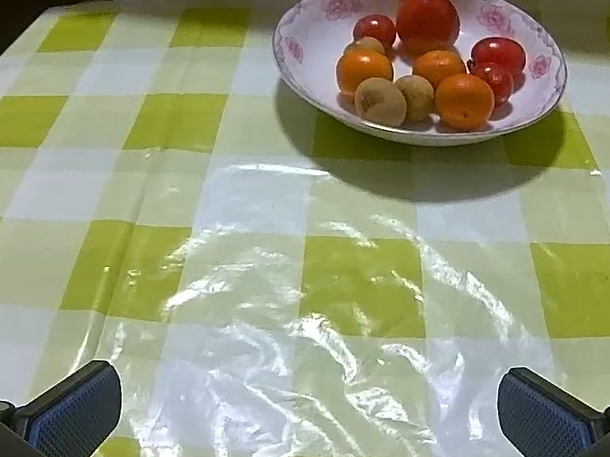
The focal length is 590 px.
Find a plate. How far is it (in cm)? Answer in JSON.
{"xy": [313, 33], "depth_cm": 37.7}
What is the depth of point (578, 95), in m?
0.364
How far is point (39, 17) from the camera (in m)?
0.443
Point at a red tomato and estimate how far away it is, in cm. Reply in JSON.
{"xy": [501, 51], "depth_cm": 34.1}
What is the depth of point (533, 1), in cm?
40.9
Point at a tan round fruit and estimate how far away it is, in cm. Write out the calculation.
Position in the image: (378, 101)
Opposite edges: (355, 92), (407, 109)
Span in the image = √((407 - 355)² + (109 - 92)²) = 55 px
Physical span ≈ 3.0 cm
Distance = focal length × physical span / span in the image = 590 × 3.0 / 55 = 32.2 cm
